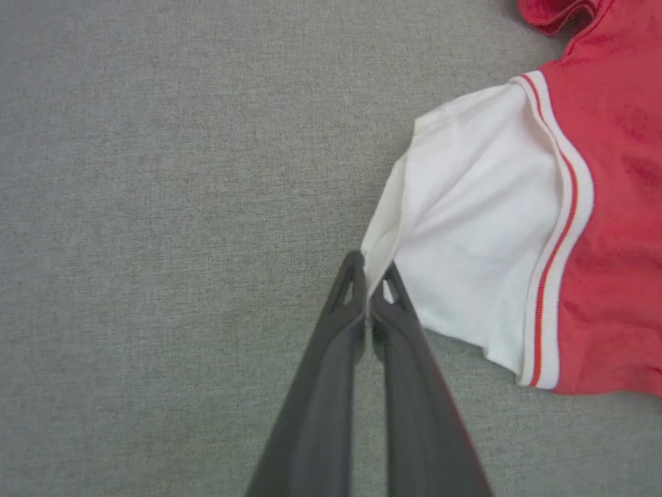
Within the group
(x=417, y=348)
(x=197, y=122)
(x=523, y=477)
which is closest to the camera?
(x=417, y=348)

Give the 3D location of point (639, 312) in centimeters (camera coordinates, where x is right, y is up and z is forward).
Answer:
(14.8, -3.1, 14.8)

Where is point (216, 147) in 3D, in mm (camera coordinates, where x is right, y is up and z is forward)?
(-59, 52, 174)

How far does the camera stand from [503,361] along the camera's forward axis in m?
0.15

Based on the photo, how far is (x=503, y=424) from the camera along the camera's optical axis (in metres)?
0.15

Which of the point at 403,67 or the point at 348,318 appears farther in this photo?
the point at 403,67

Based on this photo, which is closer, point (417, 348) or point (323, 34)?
point (417, 348)

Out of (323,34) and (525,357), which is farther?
(323,34)

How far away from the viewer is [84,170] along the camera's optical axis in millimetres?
174

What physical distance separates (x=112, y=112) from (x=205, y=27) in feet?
0.24

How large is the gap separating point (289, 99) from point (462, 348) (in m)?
0.15

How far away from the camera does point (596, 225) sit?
14.8 centimetres

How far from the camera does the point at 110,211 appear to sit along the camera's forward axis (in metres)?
0.17

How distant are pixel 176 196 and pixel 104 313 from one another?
6.2cm

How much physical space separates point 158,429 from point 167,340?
37mm

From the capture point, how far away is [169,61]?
189 mm

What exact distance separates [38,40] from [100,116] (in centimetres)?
7.9

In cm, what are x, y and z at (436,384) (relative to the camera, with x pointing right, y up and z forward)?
(2.0, -2.6, 6.2)

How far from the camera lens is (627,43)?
0.17 m

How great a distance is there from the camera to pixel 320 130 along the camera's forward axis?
0.17m

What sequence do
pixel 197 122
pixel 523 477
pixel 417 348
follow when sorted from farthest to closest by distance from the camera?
pixel 197 122, pixel 523 477, pixel 417 348

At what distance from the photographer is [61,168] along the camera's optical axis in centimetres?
17.5

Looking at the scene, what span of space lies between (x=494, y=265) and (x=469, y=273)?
0.01 m
